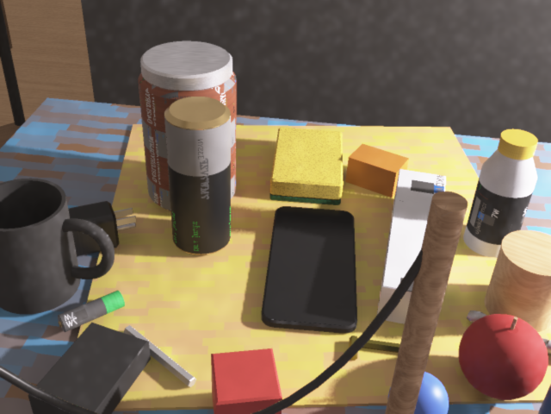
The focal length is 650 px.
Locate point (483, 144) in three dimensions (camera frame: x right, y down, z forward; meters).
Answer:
(0.248, -0.074, 0.772)

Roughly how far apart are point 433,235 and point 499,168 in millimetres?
356

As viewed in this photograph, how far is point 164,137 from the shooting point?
0.577 metres

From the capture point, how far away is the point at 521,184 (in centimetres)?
54.9

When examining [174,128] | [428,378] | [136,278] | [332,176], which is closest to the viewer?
[428,378]

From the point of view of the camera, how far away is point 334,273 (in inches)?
21.82

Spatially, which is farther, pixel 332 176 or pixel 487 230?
pixel 332 176

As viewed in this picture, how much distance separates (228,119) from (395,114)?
51.3 cm

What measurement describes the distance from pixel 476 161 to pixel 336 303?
12.11 inches

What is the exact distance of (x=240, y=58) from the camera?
3.127ft

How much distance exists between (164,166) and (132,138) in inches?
6.55

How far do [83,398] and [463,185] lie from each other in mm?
447

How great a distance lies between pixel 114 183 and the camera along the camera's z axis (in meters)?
0.673

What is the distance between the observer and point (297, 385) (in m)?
0.467

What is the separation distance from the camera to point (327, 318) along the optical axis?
1.675 feet

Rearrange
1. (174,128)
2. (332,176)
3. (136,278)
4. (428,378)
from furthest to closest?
(332,176)
(136,278)
(174,128)
(428,378)

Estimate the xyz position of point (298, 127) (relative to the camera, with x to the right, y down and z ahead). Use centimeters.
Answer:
(2.8, -9.6, 78.2)

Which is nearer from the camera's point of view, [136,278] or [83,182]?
[136,278]

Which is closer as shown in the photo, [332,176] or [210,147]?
[210,147]

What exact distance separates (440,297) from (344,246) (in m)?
0.344

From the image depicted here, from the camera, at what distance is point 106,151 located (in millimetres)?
725

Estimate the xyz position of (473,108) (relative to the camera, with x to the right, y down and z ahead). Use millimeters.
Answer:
(293, -145, 956)

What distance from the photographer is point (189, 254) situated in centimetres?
58.0
